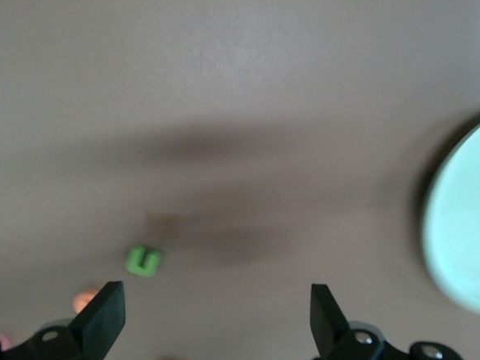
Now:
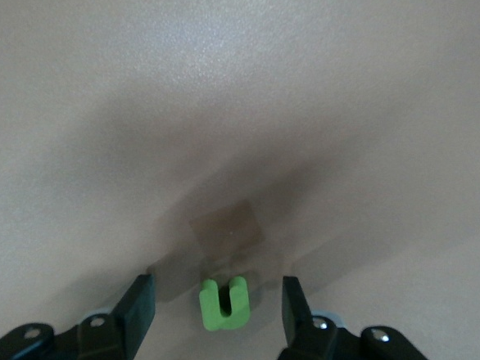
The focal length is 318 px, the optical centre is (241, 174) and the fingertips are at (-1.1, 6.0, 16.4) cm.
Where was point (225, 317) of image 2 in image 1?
[141, 269]
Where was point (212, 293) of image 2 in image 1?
[136, 251]
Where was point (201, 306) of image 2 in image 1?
[128, 257]
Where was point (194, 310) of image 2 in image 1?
[122, 257]
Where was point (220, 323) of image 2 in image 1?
[137, 270]
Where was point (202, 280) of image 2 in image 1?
[134, 243]
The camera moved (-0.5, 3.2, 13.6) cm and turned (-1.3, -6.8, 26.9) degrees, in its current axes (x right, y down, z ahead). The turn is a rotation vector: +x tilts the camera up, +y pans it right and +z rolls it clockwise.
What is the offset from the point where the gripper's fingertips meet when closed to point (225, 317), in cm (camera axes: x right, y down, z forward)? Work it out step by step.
Match in image 1: (141, 269)
Lens distortion: small
Without the rotation = (141, 269) rotated by (1.3, 6.8, -26.9) degrees = (230, 285)
Disparity in y = 285 − 317 = -32 px
Pixels from centre = 285 − 174 = 111 px
Depth = (focal length × move down − pixels from centre × move ahead) / disparity = (318 × 3.2 − 111 × 13.6) / (-32) = (1017.6 − 1509.6) / (-32) = -492 / (-32) = 15.4 cm
Right of the camera = (x − centre x) × depth / focal length = (225 − 241) × 15.4 / 318 = -0.8 cm
Down from the camera = (y − centre y) × depth / focal length = (317 − 174) × 15.4 / 318 = 6.9 cm
Offset = (right, down, depth) − fingertips = (-0.8, 6.9, 15.4) − (-1.1, 6.0, 16.4) = (0.3, 0.9, -1.0) cm
Is that point where the fingertips would close? yes
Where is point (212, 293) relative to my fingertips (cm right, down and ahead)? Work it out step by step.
Match in image 1: (136, 251)
Lens distortion: small, but the shift is too small to rely on once the turn is undone
Depth ≈ 14.5 cm
Right of the camera = (x − centre x) × depth / focal length = (212 − 241) × 14.5 / 318 = -1.3 cm
Down from the camera = (y − centre y) × depth / focal length = (293 − 174) × 14.5 / 318 = 5.4 cm
Offset = (right, down, depth) − fingertips = (-1.3, 5.4, 14.5) − (-1.1, 6.0, 16.4) = (-0.2, -0.6, -1.9) cm
Is that point where the fingertips would close? yes
